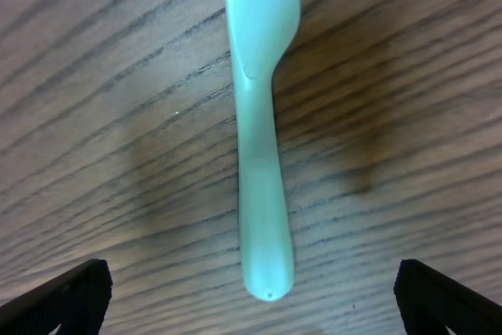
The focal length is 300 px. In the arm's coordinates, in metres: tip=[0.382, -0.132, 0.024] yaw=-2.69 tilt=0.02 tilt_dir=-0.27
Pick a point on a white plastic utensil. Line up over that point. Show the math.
White plastic utensil: pixel (264, 20)
Going straight down, the gripper lands at: (249, 230)
Error right in the picture ≈ 0.004 m
Error up in the picture ≈ 0.073 m
Picture right, in the arm's axes = (cos(yaw), sin(yaw)) = (cos(-2.69), sin(-2.69)) = (-0.900, -0.436)
Picture up, in the arm's axes = (-sin(yaw), cos(yaw)) = (0.436, -0.900)
Move = error right · picture right + error up · picture up = 0.004 · (-0.900, -0.436) + 0.073 · (0.436, -0.900) = (0.028, -0.067) m
New position = tip + move = (0.382, -0.132) + (0.028, -0.067) = (0.410, -0.199) m
Length of the move = √(0.028² + (-0.067)²) = 0.073 m
Lined up before moving (within 0.02 m)? 0.073 ≥ 0.02, so no
